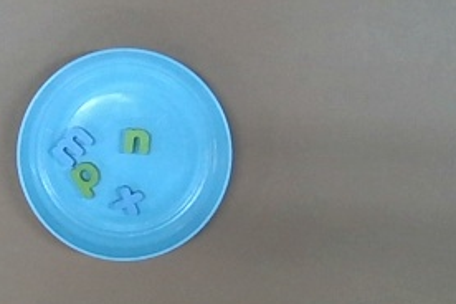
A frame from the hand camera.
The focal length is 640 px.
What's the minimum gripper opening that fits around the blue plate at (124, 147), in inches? 7.8 in.
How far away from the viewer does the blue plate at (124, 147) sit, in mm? 615 mm.
